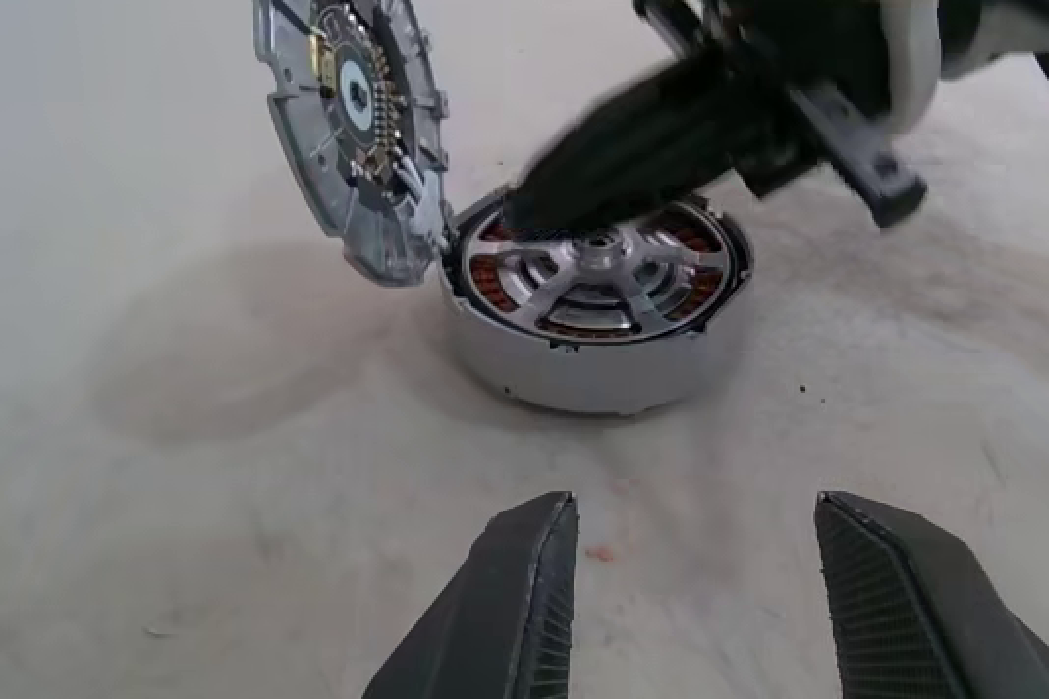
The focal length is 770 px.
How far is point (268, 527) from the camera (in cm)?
18.0
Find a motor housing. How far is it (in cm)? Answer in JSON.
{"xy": [588, 372], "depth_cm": 19.7}
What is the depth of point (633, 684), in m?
0.16
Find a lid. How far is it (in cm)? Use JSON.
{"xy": [342, 114], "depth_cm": 14.5}
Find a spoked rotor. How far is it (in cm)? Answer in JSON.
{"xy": [588, 283], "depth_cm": 21.1}
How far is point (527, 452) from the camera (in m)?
0.20
